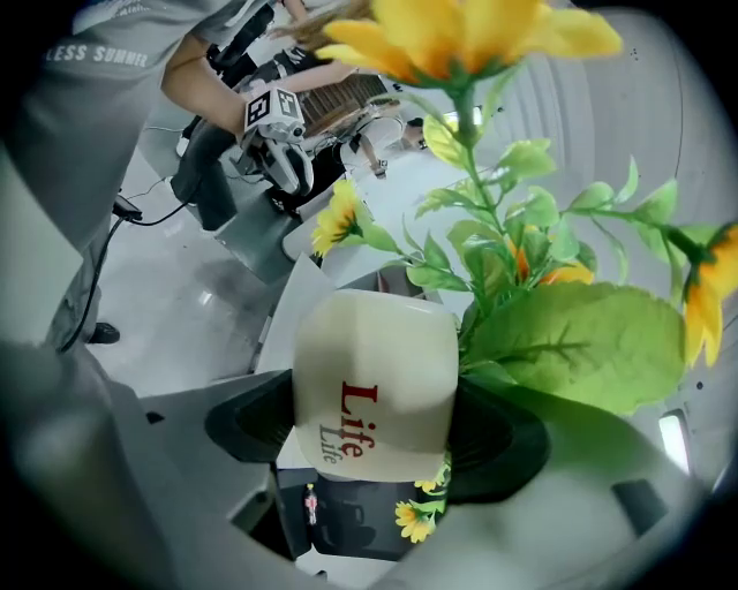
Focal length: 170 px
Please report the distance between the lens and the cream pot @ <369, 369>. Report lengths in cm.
6.1 cm.

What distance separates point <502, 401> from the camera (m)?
0.048 m.

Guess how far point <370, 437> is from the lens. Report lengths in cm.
5.9 cm.

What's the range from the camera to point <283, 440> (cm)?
6.0 cm.

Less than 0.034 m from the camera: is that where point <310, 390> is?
No.

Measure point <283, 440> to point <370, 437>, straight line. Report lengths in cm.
4.1 cm.

